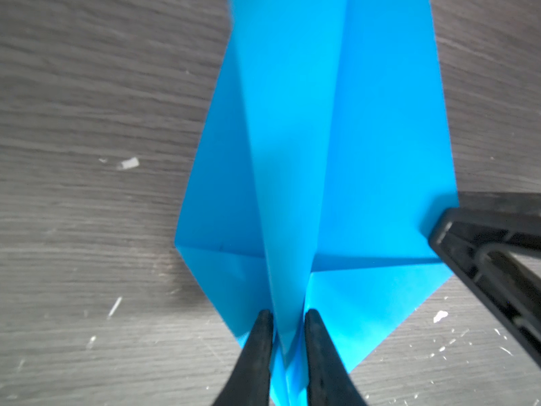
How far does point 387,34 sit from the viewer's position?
0.07 meters

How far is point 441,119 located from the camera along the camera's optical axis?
2.71 inches

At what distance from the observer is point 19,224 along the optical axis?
0.09 meters

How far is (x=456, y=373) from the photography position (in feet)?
0.54

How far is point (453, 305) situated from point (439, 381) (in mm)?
61

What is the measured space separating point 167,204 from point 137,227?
1.5cm

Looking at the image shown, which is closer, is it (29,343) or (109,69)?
(109,69)

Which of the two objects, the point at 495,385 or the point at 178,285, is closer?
the point at 178,285

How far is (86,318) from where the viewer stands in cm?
10.1

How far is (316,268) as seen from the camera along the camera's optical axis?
0.285ft

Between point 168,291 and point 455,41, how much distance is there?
0.17 meters

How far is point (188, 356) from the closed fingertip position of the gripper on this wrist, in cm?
5.4

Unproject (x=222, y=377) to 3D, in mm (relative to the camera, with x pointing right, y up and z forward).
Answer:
(-24, -84, 122)

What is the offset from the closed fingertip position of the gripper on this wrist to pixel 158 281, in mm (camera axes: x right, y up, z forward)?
(-54, 16, 7)

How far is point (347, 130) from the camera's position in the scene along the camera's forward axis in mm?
75

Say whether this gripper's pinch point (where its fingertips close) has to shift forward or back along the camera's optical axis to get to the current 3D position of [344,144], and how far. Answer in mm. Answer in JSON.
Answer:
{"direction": "back", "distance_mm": 19}

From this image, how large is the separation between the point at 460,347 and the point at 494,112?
0.494ft

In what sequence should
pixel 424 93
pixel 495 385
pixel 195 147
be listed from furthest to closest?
pixel 495 385
pixel 195 147
pixel 424 93

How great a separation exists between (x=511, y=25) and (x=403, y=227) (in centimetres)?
11.7

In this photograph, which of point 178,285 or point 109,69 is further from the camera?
point 178,285

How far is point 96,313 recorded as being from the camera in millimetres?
101

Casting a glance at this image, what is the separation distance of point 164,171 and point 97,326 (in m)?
0.07

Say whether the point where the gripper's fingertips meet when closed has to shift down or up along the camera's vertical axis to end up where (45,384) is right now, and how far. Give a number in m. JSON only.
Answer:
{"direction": "down", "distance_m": 0.024}

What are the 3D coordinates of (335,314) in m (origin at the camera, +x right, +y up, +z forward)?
(0.027, -0.042, 0.092)

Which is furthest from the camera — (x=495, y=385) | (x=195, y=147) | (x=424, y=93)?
(x=495, y=385)

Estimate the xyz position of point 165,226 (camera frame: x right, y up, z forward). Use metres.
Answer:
(-0.043, -0.009, 0.096)

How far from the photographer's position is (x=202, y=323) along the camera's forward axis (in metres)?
0.11
